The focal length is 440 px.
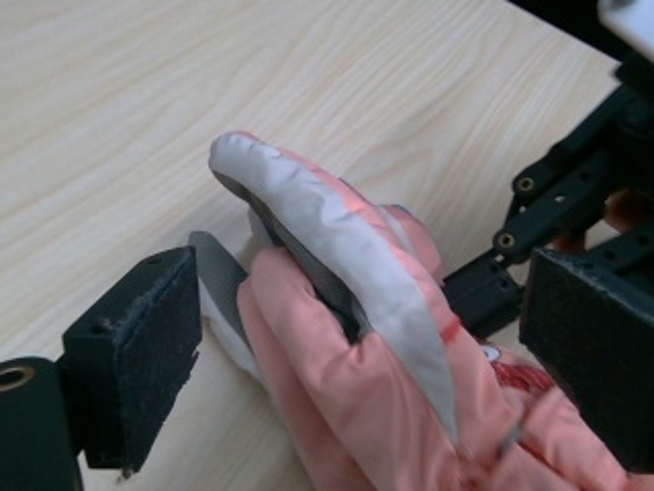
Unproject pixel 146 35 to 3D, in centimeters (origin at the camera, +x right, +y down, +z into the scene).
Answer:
(-11.8, -13.7, 28.5)

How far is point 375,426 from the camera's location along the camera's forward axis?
0.131 metres

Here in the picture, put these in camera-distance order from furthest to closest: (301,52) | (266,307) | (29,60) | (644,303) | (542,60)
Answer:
(542,60) → (301,52) → (29,60) → (266,307) → (644,303)

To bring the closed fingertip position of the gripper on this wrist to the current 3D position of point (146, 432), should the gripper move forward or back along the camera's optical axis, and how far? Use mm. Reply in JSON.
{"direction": "back", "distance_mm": 40}

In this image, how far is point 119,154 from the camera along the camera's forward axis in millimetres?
232

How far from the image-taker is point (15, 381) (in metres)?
0.062

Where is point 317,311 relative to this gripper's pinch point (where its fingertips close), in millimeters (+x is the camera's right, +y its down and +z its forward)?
(-12, 15, 32)

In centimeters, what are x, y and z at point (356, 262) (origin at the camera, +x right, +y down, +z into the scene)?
(0.9, 0.5, 13.9)

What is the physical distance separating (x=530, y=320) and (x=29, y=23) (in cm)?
32.8

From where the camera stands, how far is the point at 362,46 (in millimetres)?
321

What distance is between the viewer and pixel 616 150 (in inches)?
6.00

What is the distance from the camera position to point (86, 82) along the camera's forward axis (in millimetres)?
255

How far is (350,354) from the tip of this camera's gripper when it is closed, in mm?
36

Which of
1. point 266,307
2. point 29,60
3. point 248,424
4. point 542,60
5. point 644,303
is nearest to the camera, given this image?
point 644,303

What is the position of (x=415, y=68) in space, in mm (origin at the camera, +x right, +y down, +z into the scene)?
(64, -128, 319)

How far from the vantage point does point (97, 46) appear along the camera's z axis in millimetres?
272

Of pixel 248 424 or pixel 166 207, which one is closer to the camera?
pixel 248 424

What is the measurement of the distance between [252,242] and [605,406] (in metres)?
0.169

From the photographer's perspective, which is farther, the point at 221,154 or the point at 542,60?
the point at 542,60

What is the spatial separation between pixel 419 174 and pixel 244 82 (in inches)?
4.90

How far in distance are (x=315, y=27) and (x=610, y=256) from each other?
0.863 feet

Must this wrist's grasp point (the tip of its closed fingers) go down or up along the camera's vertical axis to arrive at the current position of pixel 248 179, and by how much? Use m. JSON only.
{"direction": "up", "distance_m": 0.031}

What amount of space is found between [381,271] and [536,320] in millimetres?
53

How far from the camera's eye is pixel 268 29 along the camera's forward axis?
1.023 ft

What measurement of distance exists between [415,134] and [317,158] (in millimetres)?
70

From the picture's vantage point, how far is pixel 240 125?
10.19 inches

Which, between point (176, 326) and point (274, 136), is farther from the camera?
point (274, 136)
